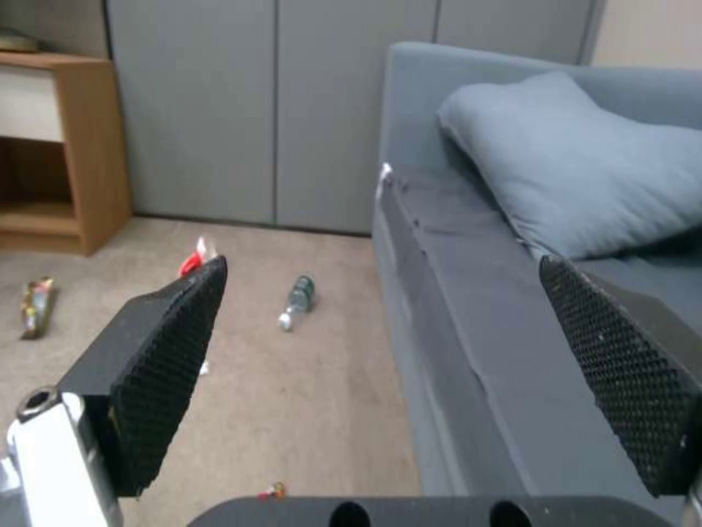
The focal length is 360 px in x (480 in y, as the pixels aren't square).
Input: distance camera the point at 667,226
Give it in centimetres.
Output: 61.7 centimetres
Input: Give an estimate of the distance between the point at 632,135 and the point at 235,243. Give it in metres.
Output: 1.143 metres
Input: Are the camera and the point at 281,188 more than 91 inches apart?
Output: no
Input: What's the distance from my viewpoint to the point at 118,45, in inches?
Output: 49.1 inches
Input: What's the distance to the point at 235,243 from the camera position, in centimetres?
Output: 128.7 centimetres
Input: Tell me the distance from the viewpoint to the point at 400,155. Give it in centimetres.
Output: 122.5 centimetres
